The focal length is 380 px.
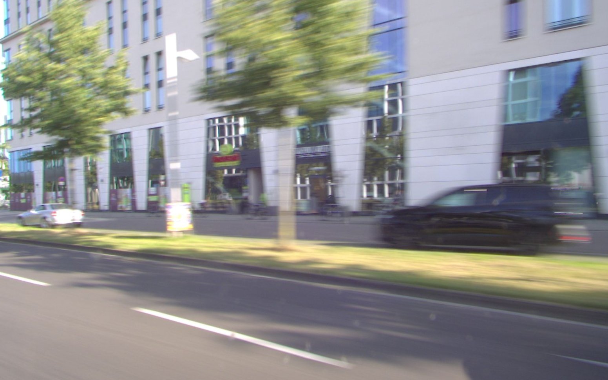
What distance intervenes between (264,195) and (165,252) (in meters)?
15.4

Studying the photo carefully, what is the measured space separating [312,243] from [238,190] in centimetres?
1621

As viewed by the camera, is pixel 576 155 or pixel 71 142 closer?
pixel 71 142

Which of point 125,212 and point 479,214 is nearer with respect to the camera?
point 479,214

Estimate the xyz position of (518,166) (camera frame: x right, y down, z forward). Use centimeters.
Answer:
(1109, -118, 2040)

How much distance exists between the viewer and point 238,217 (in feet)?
78.8

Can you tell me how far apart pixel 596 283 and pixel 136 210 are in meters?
33.3

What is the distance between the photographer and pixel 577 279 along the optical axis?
6.48 meters

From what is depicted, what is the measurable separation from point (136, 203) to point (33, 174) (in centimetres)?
1872

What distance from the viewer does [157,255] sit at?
9877 mm

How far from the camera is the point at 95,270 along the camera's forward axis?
823cm

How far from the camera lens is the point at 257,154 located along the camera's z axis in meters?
26.5

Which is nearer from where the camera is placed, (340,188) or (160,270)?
(160,270)

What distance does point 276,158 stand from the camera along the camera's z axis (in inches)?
1006

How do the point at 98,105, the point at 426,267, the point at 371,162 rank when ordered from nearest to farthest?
the point at 426,267
the point at 98,105
the point at 371,162

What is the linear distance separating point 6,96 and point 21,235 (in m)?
4.99

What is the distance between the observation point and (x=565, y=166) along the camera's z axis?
18.0 m

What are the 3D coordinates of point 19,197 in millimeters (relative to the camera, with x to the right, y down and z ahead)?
(-33608, 813, 44129)

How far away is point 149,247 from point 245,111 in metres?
4.61

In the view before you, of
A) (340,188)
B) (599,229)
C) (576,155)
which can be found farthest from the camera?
(340,188)

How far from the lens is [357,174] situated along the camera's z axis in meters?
22.7

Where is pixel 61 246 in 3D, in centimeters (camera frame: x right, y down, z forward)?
(-805, 181, 1242)

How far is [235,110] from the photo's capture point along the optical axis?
988 cm
